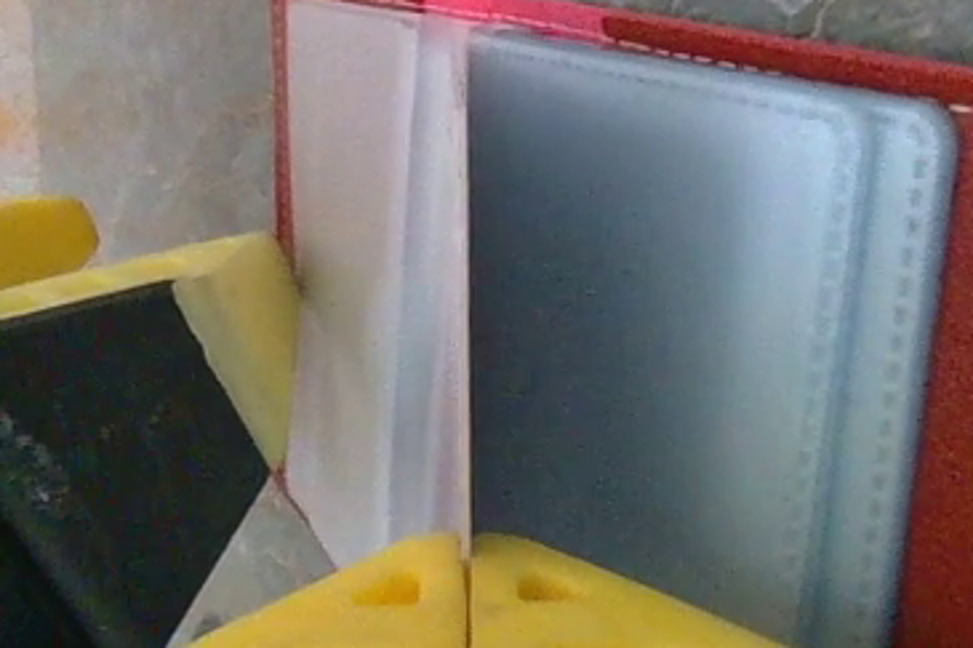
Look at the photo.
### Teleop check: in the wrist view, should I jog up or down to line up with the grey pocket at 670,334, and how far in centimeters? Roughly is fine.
2 cm up

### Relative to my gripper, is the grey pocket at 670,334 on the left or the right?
right

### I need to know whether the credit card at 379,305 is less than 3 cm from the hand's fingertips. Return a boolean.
false

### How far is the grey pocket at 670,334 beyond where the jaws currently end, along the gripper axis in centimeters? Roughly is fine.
1 cm

